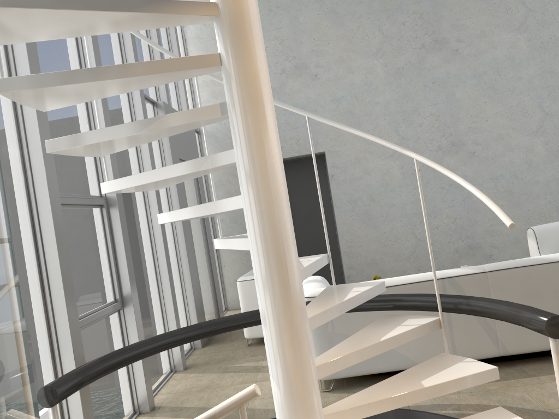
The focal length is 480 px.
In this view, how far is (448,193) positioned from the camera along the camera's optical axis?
6979mm

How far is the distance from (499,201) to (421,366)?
203 inches

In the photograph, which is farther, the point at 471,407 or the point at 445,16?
the point at 445,16

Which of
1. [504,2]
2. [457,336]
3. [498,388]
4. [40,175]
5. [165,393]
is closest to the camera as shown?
[40,175]

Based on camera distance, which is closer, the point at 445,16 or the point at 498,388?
the point at 498,388

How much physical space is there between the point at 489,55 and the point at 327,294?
569 centimetres

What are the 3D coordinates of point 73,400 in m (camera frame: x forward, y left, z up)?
(2.65, 1.13, -1.05)

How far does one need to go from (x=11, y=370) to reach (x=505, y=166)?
7.20 metres

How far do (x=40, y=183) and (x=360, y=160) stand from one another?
16.7ft

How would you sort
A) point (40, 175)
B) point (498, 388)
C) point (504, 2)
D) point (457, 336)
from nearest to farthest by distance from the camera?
point (40, 175) < point (498, 388) < point (457, 336) < point (504, 2)

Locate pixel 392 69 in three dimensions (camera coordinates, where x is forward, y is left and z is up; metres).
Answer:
(7.03, -1.65, 2.03)

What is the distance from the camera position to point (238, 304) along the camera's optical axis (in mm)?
7197

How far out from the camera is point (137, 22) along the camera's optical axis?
194 cm

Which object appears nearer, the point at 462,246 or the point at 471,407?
the point at 471,407

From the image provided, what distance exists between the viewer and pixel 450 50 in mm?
6974

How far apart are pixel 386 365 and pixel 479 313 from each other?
1.08 m

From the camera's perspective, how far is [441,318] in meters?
2.60

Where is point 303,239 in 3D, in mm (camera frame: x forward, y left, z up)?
(7476, -367, -468)

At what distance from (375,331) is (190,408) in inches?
66.9

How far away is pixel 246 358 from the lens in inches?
179

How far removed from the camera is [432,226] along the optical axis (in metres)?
6.99

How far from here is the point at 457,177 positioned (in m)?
2.36

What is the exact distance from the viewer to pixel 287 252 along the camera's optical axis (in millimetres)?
1989
